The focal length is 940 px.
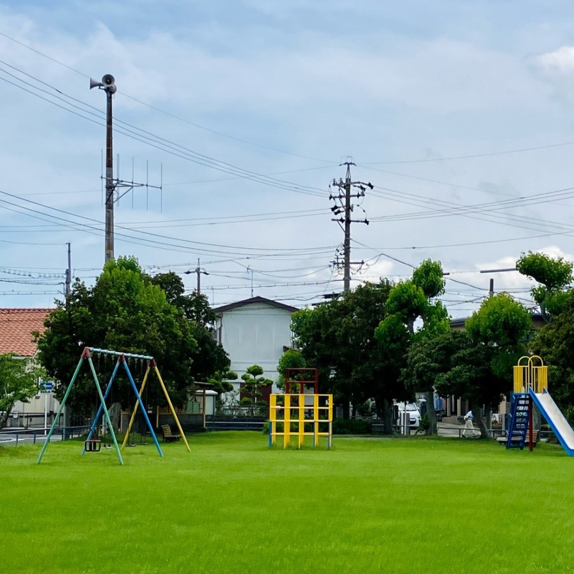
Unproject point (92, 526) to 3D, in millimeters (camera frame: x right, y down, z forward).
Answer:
(-2368, 2915, 11562)

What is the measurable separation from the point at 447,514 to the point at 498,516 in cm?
67

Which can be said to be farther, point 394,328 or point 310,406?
point 394,328

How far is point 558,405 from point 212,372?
16.2 metres

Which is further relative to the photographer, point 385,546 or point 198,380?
point 198,380

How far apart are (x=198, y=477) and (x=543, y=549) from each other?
8.80 m

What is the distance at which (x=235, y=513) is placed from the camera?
12.7m

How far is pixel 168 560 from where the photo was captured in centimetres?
959

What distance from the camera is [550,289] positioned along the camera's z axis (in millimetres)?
35093

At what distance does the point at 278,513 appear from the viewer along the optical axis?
41.6 ft

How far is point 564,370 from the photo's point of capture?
3175 cm

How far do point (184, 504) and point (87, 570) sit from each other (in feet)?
14.6

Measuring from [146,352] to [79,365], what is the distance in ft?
32.8

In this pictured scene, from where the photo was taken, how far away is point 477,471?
2040 centimetres

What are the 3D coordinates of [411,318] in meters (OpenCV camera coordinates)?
(5.32, 1.34, 40.26)

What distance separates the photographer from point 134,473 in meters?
19.1

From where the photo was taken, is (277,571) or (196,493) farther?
(196,493)

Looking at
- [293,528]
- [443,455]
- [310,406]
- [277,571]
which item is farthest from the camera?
[310,406]

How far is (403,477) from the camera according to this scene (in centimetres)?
1818

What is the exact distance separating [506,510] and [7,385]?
54.0 feet

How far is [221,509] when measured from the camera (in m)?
13.1

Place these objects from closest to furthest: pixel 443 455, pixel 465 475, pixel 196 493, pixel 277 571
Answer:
pixel 277 571 < pixel 196 493 < pixel 465 475 < pixel 443 455

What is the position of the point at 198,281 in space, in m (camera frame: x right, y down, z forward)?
(-6.33, -0.37, 67.95)
